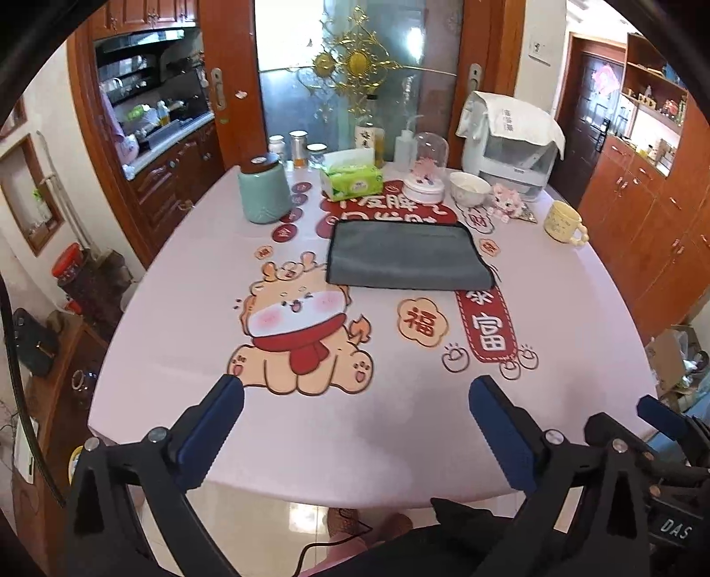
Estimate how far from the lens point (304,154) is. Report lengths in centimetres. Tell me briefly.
Somewhere near 73.3 cm.
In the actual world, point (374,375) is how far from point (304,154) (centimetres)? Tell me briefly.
Around 68.1 cm.
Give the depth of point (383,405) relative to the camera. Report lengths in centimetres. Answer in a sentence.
That's 33.3 cm.
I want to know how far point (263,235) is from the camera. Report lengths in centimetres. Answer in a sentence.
It's 54.8 cm away.
